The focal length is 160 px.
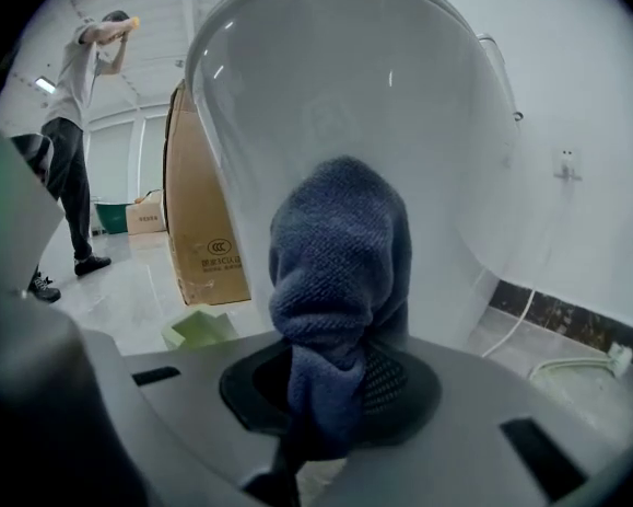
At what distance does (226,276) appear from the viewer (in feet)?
1.470

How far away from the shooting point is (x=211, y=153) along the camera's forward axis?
1.157 feet

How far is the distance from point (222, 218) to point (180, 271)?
0.620 ft

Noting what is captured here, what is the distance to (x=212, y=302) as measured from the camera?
446 millimetres

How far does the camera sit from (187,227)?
37.7 centimetres

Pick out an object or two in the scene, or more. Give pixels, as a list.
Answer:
- blue cloth [340, 265]

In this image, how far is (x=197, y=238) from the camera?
0.395 meters

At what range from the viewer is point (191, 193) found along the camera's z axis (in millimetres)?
361

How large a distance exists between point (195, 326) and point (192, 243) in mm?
246

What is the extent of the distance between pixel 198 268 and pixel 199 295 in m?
0.079

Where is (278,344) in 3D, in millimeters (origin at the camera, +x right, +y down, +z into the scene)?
(-20, 45, 77)

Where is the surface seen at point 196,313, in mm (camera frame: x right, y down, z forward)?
(-203, 102, 243)

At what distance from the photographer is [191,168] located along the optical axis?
34.3 cm

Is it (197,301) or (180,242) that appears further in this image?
(197,301)

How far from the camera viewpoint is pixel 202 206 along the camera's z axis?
14.99 inches

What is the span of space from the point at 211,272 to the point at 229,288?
0.226 ft
